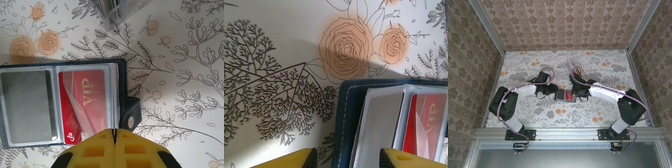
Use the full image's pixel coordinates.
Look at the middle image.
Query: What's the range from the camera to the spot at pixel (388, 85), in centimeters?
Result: 13 centimeters
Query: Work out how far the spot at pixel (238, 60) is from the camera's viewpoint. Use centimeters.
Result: 9 centimeters
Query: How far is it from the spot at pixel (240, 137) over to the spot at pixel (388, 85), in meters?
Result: 0.10 meters
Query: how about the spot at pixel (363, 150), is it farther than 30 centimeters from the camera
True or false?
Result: False
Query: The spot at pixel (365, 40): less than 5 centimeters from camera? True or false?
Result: False
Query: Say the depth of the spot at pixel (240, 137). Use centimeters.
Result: 10 centimeters
